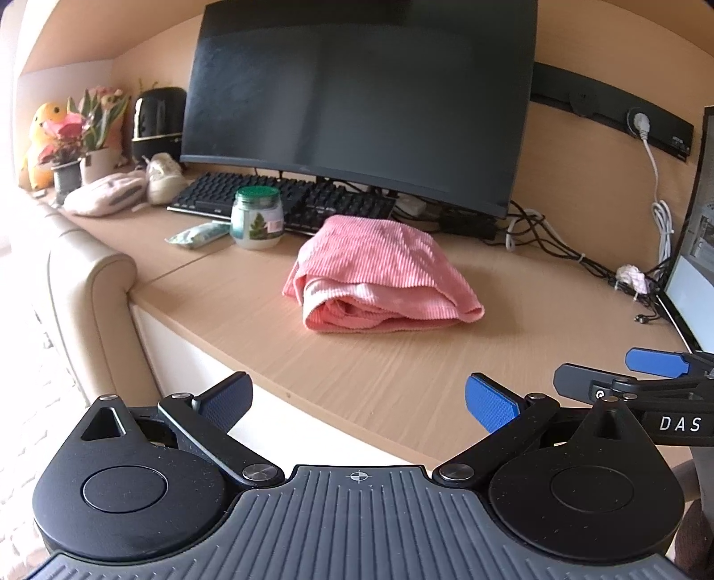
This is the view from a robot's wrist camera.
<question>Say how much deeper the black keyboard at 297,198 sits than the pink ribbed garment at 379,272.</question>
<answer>21.2 centimetres farther.</answer>
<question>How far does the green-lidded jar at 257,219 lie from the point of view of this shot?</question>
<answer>Its depth is about 44.7 centimetres.</answer>
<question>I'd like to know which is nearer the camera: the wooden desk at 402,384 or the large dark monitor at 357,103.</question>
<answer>The nearer one is the wooden desk.</answer>
